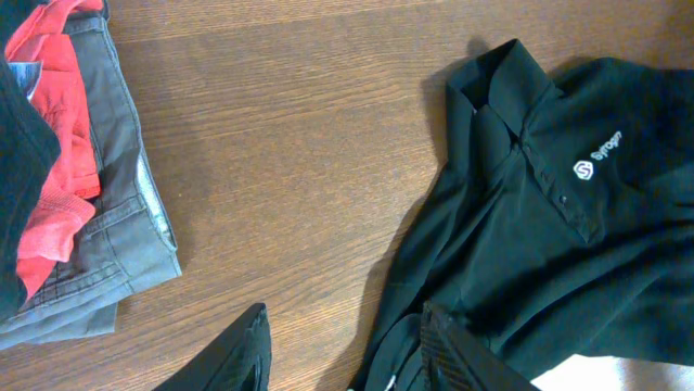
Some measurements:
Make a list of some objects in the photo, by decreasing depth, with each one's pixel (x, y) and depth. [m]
- black garment: [557, 223], 0.389 m
- gray denim shorts: [128, 248], 0.245 m
- red garment: [62, 209], 0.225 m
- black garment: [29, 149], 0.209 m

